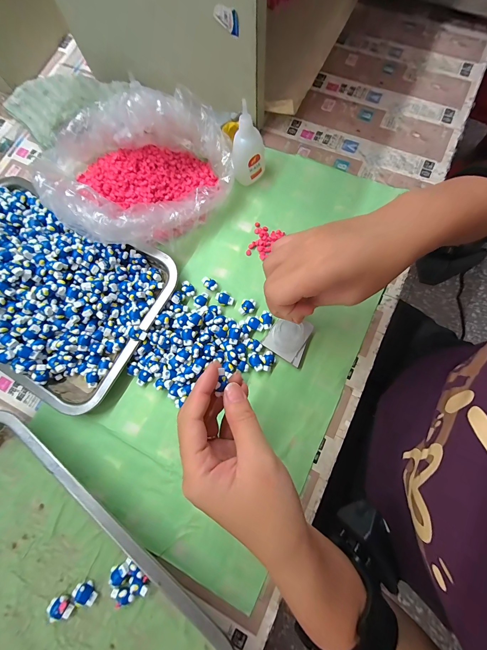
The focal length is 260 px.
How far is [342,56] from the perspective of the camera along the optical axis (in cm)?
40.2

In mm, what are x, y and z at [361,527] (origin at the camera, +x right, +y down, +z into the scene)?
(101, 173, 222)

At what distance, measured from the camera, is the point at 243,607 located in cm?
25.2

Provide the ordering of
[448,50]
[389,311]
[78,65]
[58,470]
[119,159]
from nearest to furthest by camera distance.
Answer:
[58,470], [389,311], [119,159], [448,50], [78,65]

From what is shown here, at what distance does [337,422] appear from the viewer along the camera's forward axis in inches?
11.09

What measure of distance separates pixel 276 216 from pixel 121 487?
1.214ft

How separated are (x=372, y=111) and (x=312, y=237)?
31.5 centimetres

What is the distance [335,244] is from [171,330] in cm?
20.1

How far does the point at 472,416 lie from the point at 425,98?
1.470ft

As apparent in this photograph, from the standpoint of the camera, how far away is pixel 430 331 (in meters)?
0.427

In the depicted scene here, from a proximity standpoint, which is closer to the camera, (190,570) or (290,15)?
(190,570)

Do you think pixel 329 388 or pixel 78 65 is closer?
pixel 329 388

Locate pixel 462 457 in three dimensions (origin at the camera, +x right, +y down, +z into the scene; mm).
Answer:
(133, 81, 159)

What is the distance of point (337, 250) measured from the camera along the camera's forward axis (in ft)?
0.613

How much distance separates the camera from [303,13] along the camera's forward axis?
0.417 m

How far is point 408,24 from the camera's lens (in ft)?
1.314

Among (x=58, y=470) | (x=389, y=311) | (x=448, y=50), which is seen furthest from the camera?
(x=448, y=50)

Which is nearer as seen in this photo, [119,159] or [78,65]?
[119,159]

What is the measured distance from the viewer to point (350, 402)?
28.5 cm

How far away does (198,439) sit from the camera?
0.573ft

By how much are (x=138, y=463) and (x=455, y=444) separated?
28.6 cm

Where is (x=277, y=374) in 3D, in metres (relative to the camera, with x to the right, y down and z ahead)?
(0.038, 0.056, 0.296)

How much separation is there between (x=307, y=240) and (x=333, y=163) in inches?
9.06
